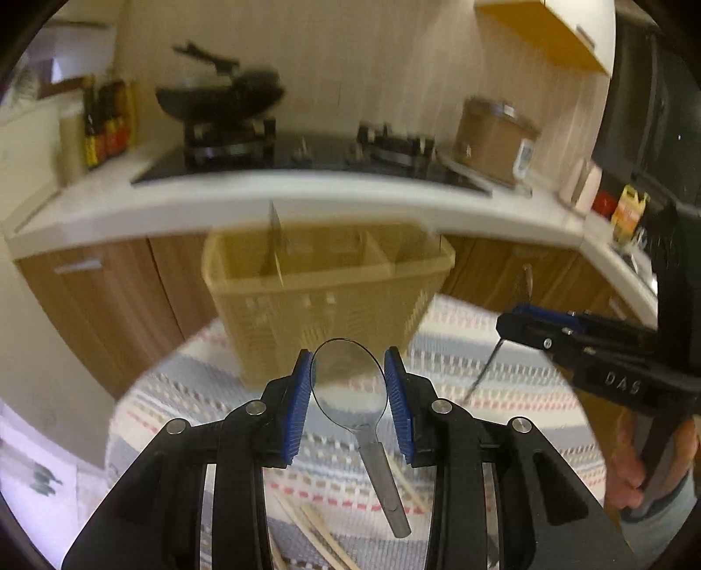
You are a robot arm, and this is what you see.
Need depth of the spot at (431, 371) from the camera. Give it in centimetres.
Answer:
Roughly 28 cm.
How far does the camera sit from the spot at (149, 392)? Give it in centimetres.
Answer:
Roughly 21 cm.
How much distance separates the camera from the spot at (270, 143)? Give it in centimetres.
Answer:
Roughly 52 cm.
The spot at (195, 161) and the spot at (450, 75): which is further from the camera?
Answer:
The spot at (450, 75).
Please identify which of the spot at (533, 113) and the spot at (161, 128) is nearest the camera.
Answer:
The spot at (161, 128).
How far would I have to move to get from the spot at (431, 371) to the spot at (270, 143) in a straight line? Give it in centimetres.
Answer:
Roughly 55 cm.
